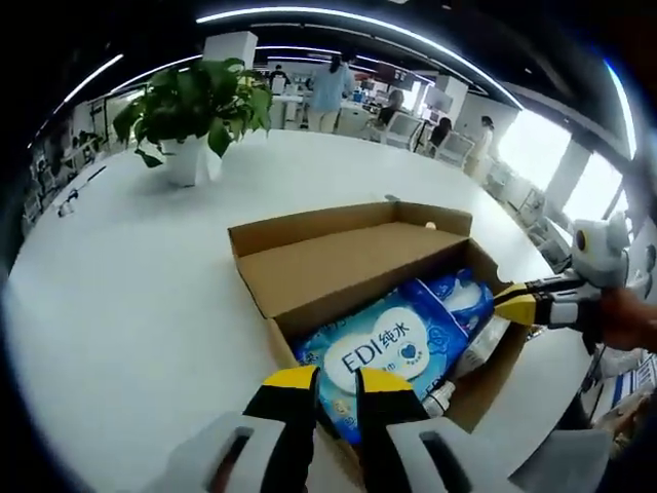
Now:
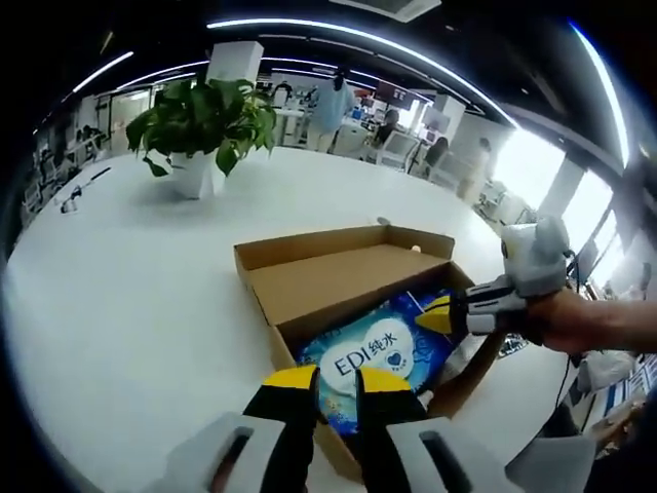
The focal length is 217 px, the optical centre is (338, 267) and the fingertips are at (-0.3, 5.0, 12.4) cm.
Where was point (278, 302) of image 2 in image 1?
[275, 291]
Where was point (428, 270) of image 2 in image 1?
[445, 249]
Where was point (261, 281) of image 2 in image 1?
[254, 269]
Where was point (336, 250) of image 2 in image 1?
[341, 229]
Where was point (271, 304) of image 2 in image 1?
[266, 294]
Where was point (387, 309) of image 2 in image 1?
[396, 297]
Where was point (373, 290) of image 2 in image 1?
[386, 272]
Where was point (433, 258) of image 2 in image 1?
[450, 235]
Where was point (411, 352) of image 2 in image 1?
[426, 343]
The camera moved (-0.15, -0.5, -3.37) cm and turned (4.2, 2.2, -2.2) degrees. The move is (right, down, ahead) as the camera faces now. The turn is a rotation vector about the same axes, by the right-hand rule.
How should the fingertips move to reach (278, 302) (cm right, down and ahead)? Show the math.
In image 1: (275, 291)
Lens distortion: small
Corrected for the turn = (275, 291) rotated by (-4.2, -2.2, 2.2) degrees = (264, 305)
Shift in x = 264 − 278 = -14 px
Pixels from centre = 264 − 338 = -74 px
Depth = (focal length × move right − pixels from centre × move ahead) ÷ shift = (217 × (-0.15) − (-74) × (-3.37)) ÷ (-14) = (-32.55 − 249.38) ÷ (-14) = -281.93 ÷ (-14) = 20.1 cm
Right of the camera ≈ -5.8 cm
Down from the camera ≈ 3.3 cm
From the fingertips = (right, down, depth) − fingertips = (-5.8, 3.3, 20.1) − (-0.3, 5.0, 12.4) = (-5.5, -1.7, 7.7) cm
Between the fingers? no
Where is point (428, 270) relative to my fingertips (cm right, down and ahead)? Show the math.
In image 1: (445, 249)
Lens distortion: small
Corrected for the turn = (445, 249) rotated by (-4.2, -2.2, 2.2) degrees = (435, 269)
Shift in x = 435 − 428 = 7 px, too small to triangulate
Depth ≈ 28.4 cm
Right of the camera ≈ 12.6 cm
Down from the camera ≈ 0.4 cm
From the fingertips = (right, down, depth) − fingertips = (12.6, 0.4, 28.4) − (-0.3, 5.0, 12.4) = (12.9, -4.6, 16.0) cm
Between the fingers? no
